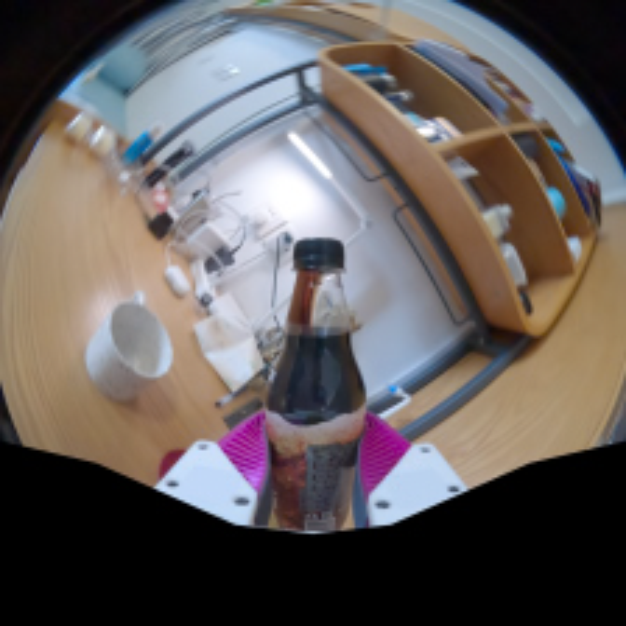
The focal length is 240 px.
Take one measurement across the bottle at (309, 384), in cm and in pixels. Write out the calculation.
Real size ≈ 4.1 cm
Edges: (272, 384), (361, 384)
Size in pixels = 361 − 272 = 89 px
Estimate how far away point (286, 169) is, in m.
0.60
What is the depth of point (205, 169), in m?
0.61
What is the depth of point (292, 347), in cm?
10.9
